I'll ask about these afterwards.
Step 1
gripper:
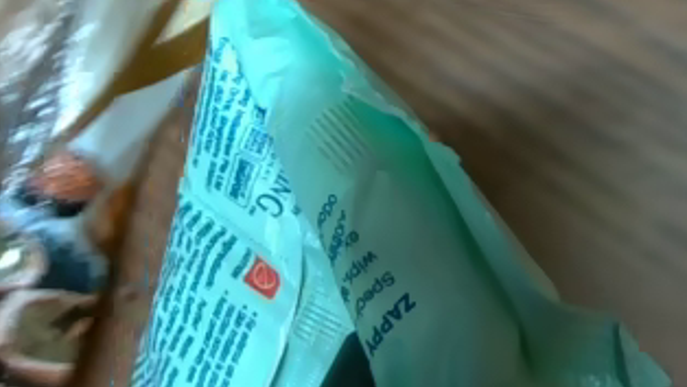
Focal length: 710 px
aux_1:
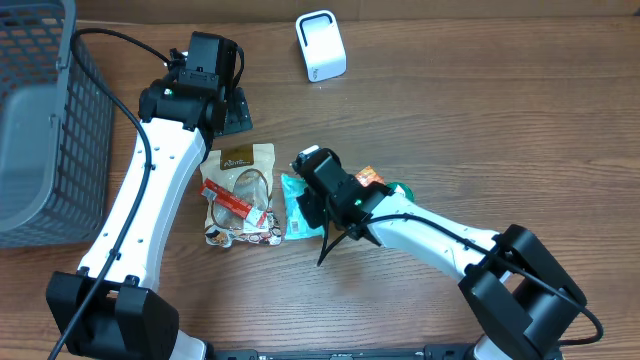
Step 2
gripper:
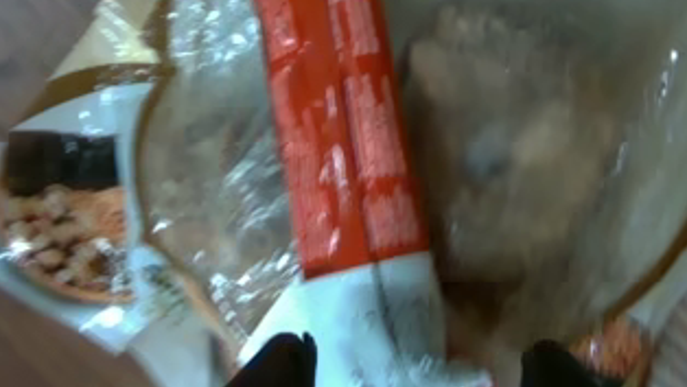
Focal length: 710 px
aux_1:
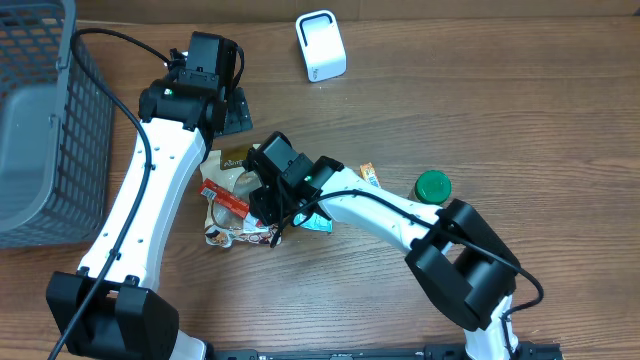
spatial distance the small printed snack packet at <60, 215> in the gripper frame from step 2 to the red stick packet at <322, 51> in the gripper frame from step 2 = 7.6 centimetres.
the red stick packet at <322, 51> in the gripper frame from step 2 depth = 12.2 centimetres.
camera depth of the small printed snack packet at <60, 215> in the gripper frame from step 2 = 16.2 centimetres.
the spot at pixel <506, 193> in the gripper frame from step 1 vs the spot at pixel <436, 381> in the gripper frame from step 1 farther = The spot at pixel <506, 193> in the gripper frame from step 1.
